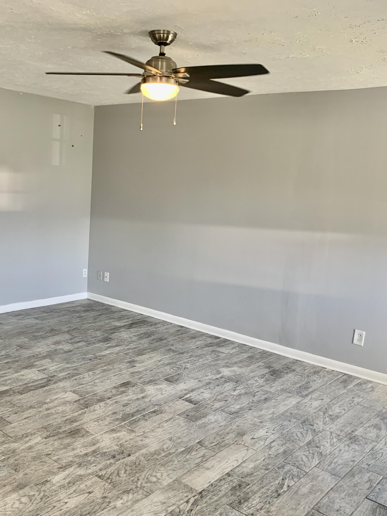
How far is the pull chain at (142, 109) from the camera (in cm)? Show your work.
Edge pixels: (142, 93), (141, 130)
Real size ≈ 22.5 cm
Apparent size = √((142 - 141)² + (130 - 93)²) = 37 px
Focal length ≈ 520 px
Depth = focal length × real size / apparent size = 520 × 22.5 / 37 = 316.2 cm
